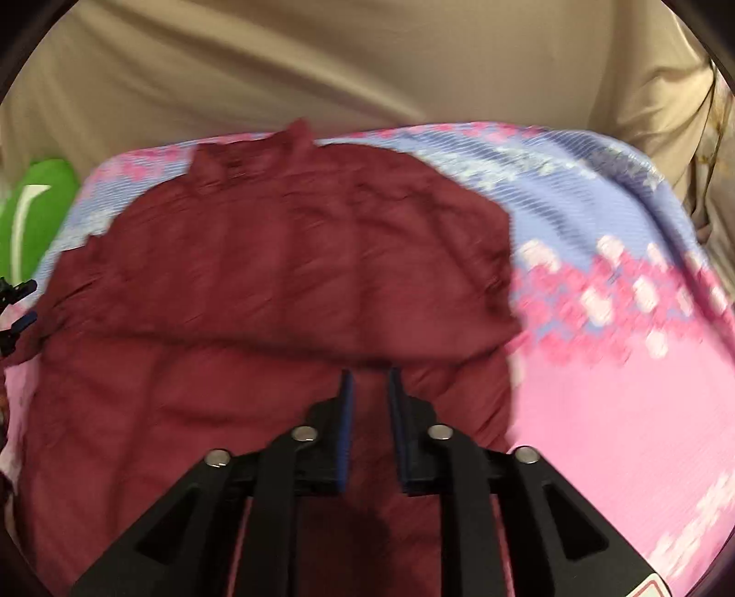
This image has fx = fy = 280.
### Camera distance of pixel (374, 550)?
It's roughly 0.104 m from the lens.

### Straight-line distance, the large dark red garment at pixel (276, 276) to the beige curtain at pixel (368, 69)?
It comes to 0.325 m.

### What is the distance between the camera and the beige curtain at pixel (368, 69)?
Maybe 0.289 m.

